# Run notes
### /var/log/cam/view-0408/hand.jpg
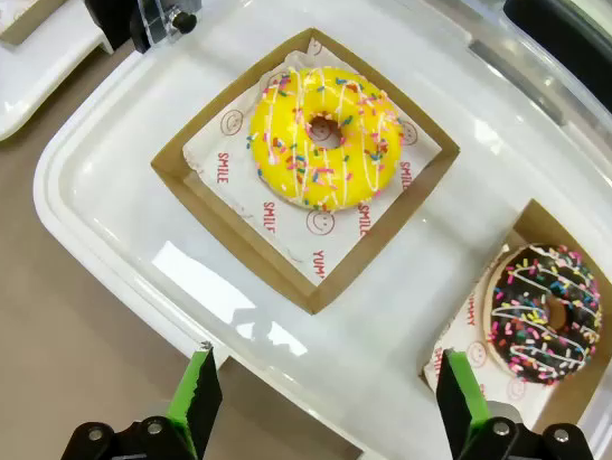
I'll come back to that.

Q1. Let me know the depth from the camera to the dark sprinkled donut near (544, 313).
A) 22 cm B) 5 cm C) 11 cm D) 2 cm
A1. A)

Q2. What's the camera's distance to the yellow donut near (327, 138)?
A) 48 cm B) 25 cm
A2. B)

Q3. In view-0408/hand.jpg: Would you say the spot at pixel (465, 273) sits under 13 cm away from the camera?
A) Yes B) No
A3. B)

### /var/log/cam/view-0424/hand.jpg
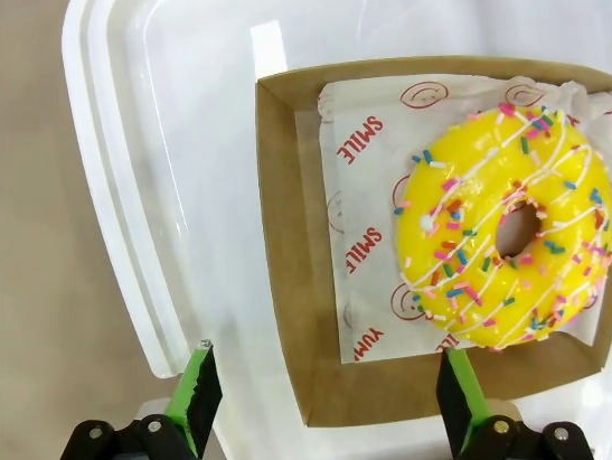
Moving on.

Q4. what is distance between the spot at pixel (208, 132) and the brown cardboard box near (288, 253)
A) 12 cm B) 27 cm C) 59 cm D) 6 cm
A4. D)

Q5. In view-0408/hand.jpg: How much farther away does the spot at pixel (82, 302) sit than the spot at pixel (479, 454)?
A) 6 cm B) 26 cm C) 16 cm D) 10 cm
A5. C)

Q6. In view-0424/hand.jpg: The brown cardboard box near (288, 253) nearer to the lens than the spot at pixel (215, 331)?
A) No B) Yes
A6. B)

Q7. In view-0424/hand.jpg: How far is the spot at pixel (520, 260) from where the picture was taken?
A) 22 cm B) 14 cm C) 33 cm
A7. B)

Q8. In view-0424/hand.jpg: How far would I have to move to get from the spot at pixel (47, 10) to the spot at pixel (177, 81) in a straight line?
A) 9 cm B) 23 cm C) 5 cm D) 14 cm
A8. A)

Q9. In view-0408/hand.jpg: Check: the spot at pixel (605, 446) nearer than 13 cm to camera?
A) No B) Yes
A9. A)

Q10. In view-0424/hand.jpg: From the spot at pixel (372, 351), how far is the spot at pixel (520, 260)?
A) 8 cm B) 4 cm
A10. A)

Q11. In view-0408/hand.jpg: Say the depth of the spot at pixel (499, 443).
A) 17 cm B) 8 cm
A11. B)

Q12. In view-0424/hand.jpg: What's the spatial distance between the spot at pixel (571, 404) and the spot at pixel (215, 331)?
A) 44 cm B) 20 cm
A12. B)

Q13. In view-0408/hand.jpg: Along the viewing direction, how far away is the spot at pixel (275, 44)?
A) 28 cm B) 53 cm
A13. A)

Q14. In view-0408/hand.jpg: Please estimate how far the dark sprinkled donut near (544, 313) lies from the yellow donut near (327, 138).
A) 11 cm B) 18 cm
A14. B)

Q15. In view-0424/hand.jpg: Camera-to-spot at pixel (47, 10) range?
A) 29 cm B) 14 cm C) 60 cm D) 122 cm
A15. B)

